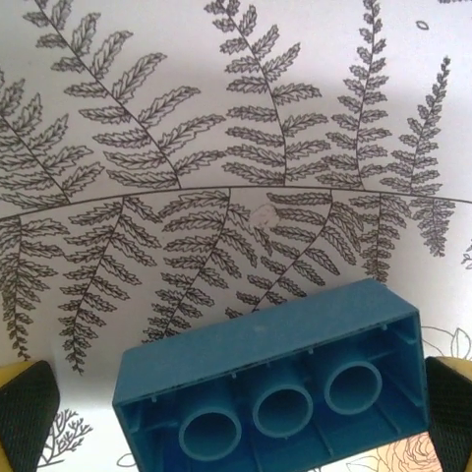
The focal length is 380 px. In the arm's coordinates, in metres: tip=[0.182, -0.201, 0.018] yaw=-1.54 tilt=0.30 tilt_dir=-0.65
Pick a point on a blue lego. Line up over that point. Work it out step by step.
Blue lego: at (309, 383)
Going straight down, the gripper lands at: (235, 376)
Offset right in the image ≈ 0.014 m
Offset up in the image ≈ 0.004 m
Image right, in the arm's axes = (cos(yaw), sin(yaw)) = (cos(-1.54), sin(-1.54)) = (0.031, -1.000)
Image up, in the arm's axes = (-sin(yaw), cos(yaw)) = (1.000, 0.031)
Move = offset right · image right + offset up · image up = 0.014 · (0.031, -1.000) + 0.004 · (1.000, 0.031) = (0.004, -0.014) m
Goal = tip + move = (0.182, -0.201) + (0.004, -0.014) = (0.186, -0.215) m
Distance to move = √(0.004² + (-0.014)²) = 0.015 m
Already lined up (within 0.02 m)? 0.015 < 0.02, so yes
